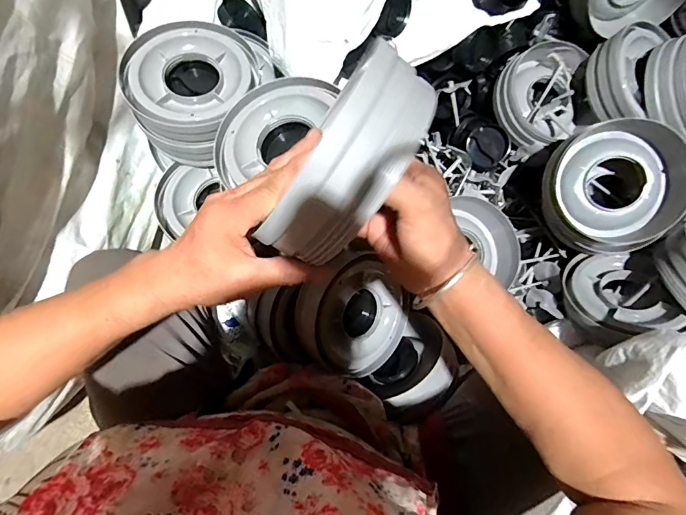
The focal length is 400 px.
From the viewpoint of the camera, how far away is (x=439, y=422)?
1.481 ft

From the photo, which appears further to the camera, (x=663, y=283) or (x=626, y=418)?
(x=663, y=283)

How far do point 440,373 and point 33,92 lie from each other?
55.9cm

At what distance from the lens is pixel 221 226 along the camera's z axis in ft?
0.843

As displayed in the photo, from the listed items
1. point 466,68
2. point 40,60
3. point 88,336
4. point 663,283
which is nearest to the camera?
point 88,336

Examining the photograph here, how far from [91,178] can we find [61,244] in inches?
4.14

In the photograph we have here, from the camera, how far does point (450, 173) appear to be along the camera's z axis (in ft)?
2.196

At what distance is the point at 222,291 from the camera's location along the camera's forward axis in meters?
0.276

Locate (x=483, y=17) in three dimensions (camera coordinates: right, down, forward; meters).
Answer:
(0.219, -0.372, 0.621)

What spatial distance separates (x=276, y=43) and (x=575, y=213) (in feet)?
1.568

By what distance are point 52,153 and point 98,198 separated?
9.1cm

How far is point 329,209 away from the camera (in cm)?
23.0

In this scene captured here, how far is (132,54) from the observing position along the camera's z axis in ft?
1.591

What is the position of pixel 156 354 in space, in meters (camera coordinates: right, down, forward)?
(-0.194, 0.102, 0.418)

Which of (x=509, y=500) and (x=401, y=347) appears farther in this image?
(x=401, y=347)

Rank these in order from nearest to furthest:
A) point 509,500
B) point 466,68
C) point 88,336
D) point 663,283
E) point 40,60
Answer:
point 88,336, point 509,500, point 40,60, point 663,283, point 466,68

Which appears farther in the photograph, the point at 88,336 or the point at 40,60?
the point at 40,60

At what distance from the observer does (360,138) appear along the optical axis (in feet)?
0.710

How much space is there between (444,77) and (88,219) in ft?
1.916

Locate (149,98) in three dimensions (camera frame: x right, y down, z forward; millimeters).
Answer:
(-230, -188, 475)

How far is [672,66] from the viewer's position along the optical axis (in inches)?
22.28

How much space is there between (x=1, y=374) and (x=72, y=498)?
11.4 cm

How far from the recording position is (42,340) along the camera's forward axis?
276 millimetres
